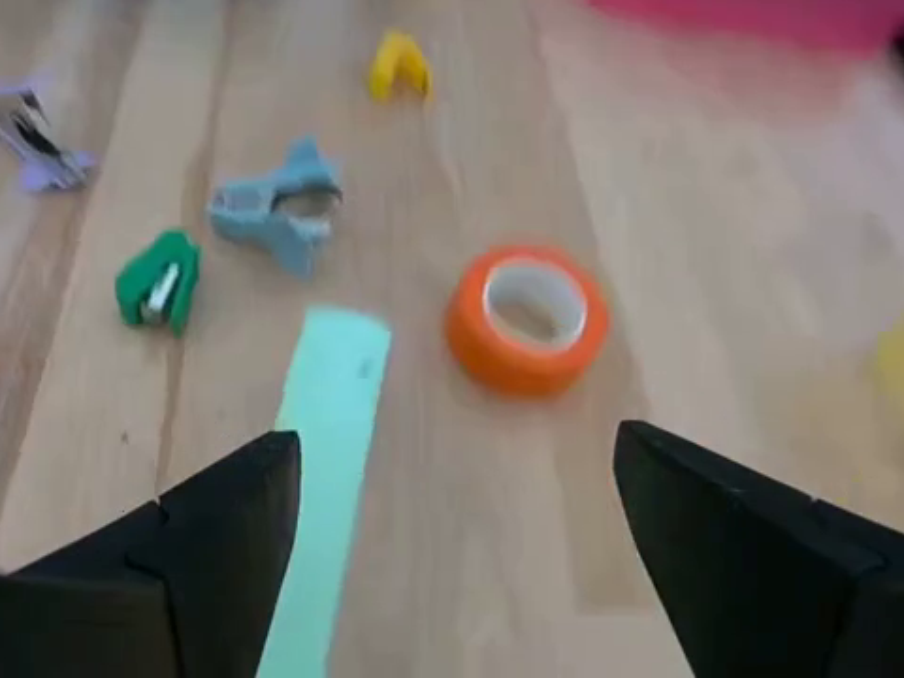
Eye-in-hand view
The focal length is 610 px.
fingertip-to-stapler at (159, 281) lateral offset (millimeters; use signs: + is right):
-100
